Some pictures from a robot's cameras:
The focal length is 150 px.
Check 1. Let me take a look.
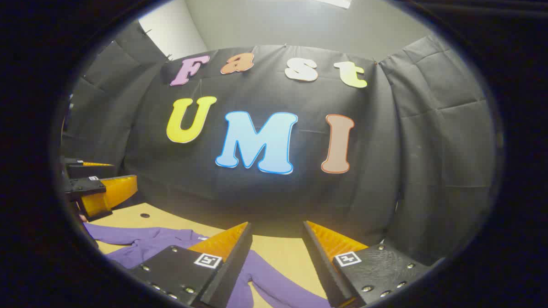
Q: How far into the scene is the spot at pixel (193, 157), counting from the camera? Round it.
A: 62 cm
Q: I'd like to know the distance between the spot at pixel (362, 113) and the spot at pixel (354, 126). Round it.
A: 11 cm
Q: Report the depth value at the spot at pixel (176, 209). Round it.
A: 58 cm
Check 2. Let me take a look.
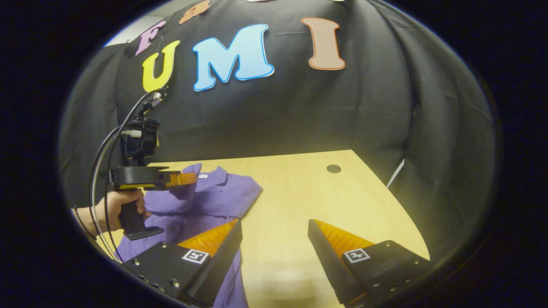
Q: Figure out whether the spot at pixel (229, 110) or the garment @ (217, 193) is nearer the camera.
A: The garment @ (217, 193)
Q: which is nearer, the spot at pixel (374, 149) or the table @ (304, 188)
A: The table @ (304, 188)
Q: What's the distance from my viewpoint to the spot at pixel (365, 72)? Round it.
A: 38 cm
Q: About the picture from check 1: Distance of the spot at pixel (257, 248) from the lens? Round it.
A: 44 cm
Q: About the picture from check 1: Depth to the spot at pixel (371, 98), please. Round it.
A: 64 cm
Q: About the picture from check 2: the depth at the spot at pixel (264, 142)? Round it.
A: 57 cm
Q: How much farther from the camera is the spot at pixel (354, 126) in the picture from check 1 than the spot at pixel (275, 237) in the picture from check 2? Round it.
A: 36 cm
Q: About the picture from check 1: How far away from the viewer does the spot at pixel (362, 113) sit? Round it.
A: 63 cm
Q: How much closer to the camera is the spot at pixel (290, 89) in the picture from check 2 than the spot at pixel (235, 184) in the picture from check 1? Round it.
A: 12 cm
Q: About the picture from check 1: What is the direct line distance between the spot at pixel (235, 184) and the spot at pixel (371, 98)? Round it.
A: 87 cm
